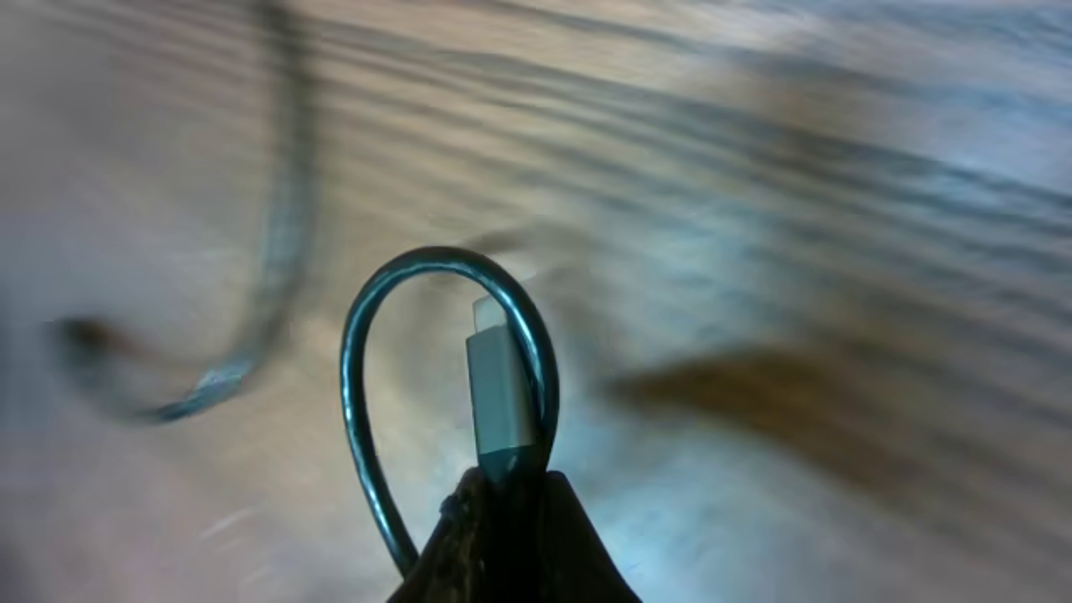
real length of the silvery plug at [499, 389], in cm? 3.0 cm.
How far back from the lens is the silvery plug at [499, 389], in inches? 3.5 in.
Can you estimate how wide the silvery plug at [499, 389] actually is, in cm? 1.0 cm.
